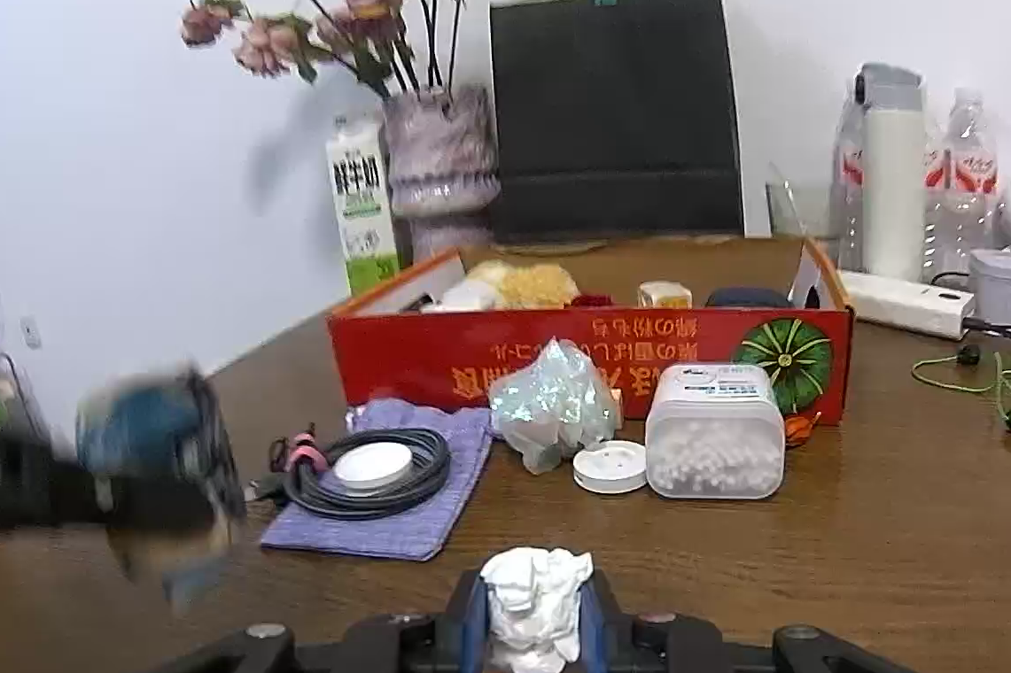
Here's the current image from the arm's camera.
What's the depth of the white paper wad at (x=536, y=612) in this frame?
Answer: 125 millimeters
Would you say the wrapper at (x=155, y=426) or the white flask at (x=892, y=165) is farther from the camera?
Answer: the white flask
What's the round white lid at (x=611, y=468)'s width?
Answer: 36 millimeters
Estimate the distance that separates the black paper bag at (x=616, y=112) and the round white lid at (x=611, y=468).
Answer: 436 millimeters
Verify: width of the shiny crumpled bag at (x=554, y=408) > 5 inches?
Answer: no
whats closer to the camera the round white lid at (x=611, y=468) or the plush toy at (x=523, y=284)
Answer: the round white lid
